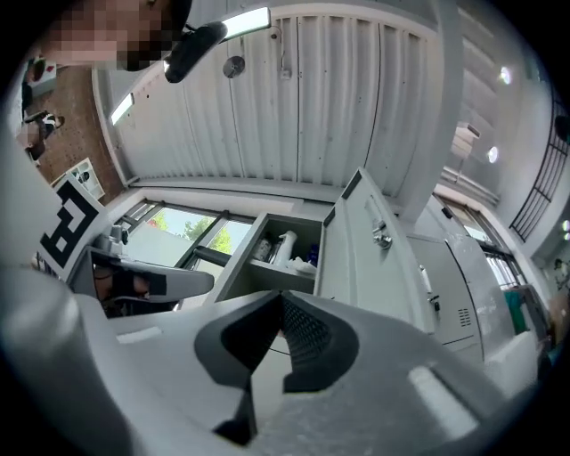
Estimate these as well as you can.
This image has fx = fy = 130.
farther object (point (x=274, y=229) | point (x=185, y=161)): Point (x=185, y=161).
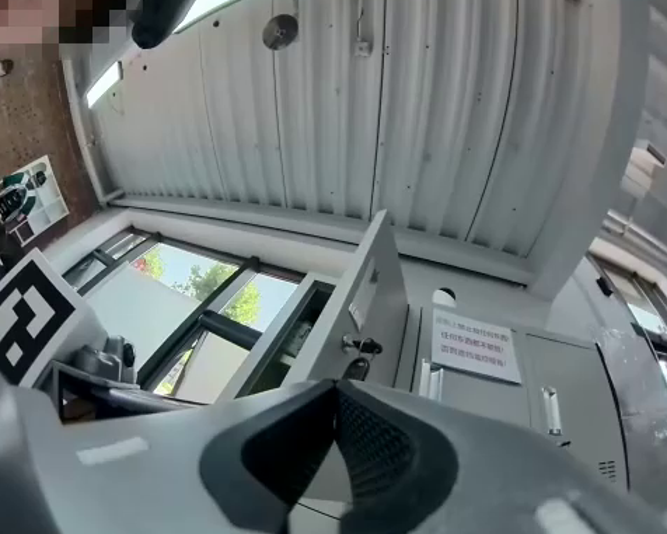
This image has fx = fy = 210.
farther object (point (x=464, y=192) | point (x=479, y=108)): Point (x=464, y=192).
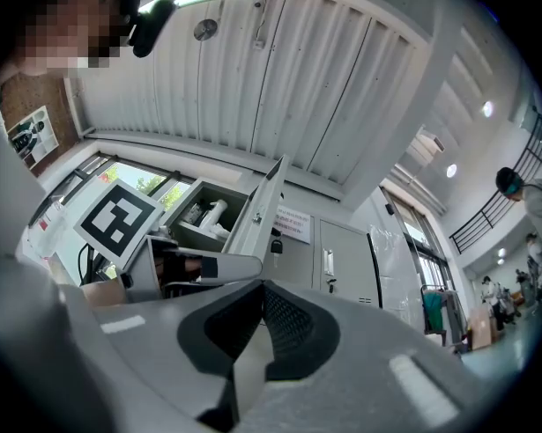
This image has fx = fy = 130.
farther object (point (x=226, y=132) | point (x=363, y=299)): Point (x=226, y=132).
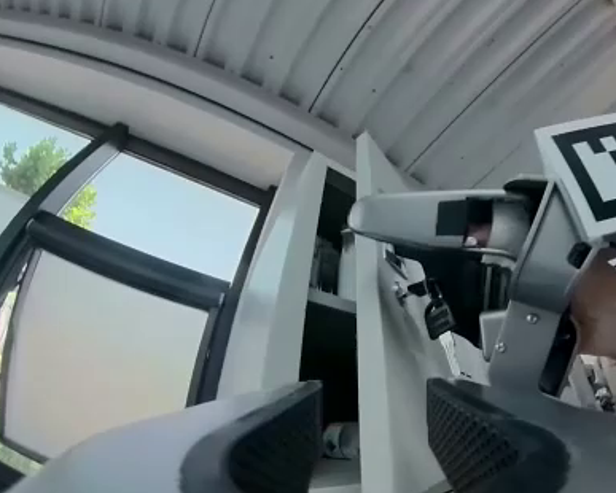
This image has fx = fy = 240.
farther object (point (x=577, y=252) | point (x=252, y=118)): Point (x=252, y=118).
